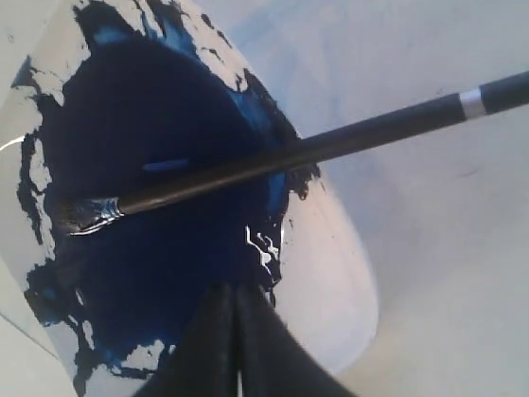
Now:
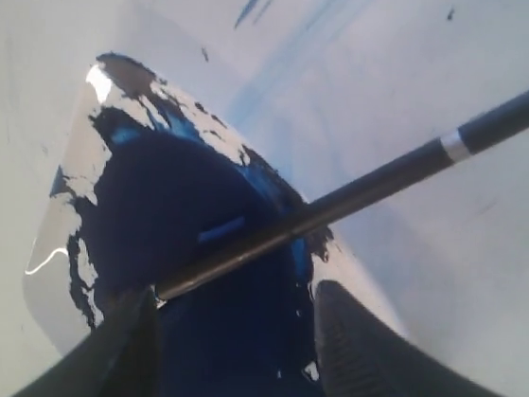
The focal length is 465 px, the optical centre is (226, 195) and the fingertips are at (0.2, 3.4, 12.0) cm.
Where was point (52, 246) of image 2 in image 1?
[4, 140]
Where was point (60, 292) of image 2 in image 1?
[6, 190]
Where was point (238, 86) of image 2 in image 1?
[249, 8]
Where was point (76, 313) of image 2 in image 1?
[21, 215]
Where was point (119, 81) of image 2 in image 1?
out of view
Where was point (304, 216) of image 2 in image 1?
[295, 151]
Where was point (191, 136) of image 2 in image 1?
[186, 51]
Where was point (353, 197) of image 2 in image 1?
[351, 140]
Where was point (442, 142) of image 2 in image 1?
[460, 98]
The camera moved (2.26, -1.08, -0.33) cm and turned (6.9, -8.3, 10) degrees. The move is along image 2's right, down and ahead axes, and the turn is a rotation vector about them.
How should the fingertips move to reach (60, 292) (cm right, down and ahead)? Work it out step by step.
In image 1: (6, 190)
Lens distortion: small
With the camera's turn undone = (6, 190) rotated by (-6.9, 8.3, -10) degrees = (89, 276)
Parallax in x = 89 - 60 = 29 px
Pixels from centre = 89 - 226 = -137 px
Depth = (focal length * move right - pixels from centre * move ahead) / parallax = (465 * 2.26 - (-137) * (-0.33)) / 29 = (1050.9 - 45.21) / 29 = 1005.69 / 29 = 34.7 cm
Right of the camera ~ -12.3 cm
Down from the camera ~ 7.1 cm
From the fingertips = (right, down, depth) - fingertips = (-12.3, 7.1, 34.7) - (0.2, 3.4, 12.0) = (-12.5, 3.7, 22.7) cm
Between the fingers? no
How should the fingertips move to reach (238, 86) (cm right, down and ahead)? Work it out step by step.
In image 1: (249, 8)
Lens distortion: small
With the camera's turn undone = (249, 8) rotated by (-6.9, 8.3, -10) degrees = (287, 61)
Parallax in x = 287 - 238 = 49 px
Pixels from centre = 287 - 226 = 61 px
Depth = (focal length * move right - pixels from centre * move ahead) / parallax = (465 * 2.26 - 61 * (-0.33)) / 49 = (1050.9 - (-20.13)) / 49 = 1071.03 / 49 = 21.9 cm
Right of the camera = (x - centre x) * depth / focal length = (238 - 226) * 21.9 / 465 = 0.6 cm
Down from the camera = (y - centre y) * depth / focal length = (86 - 195) * 21.9 / 465 = -5.1 cm
From the fingertips = (right, down, depth) - fingertips = (0.6, -5.1, 21.9) - (0.2, 3.4, 12.0) = (0.4, -8.5, 9.9) cm
Between the fingers? no
